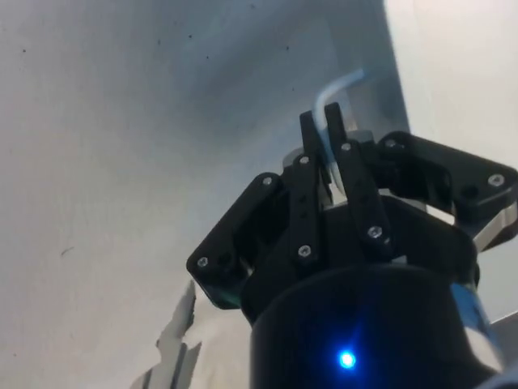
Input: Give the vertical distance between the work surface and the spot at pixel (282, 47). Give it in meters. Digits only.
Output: 0.000
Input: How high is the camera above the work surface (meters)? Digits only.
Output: 0.482
